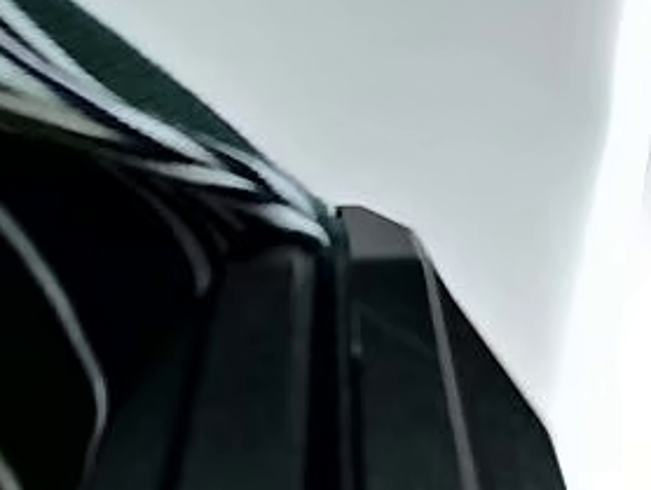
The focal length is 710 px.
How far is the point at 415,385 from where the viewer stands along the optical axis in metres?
0.066

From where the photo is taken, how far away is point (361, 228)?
0.271 feet

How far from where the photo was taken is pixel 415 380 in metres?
0.067

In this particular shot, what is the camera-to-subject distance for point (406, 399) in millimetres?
65

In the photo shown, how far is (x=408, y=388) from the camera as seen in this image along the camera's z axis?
66 mm
